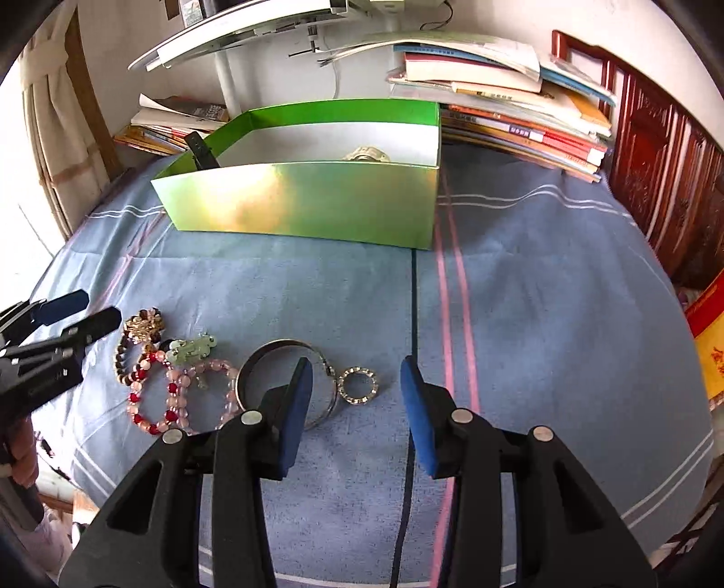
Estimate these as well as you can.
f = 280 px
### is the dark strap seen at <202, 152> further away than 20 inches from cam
no

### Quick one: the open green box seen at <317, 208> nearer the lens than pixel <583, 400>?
no

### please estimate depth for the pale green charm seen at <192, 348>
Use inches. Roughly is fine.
The depth of the pale green charm seen at <192, 348> is 6 inches.

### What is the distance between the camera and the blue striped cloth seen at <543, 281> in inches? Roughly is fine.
The estimated depth of the blue striped cloth seen at <543, 281> from the camera is 7 inches.

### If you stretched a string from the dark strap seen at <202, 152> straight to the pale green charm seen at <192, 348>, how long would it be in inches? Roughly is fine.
The Euclidean distance from the dark strap seen at <202, 152> to the pale green charm seen at <192, 348> measures 8 inches.

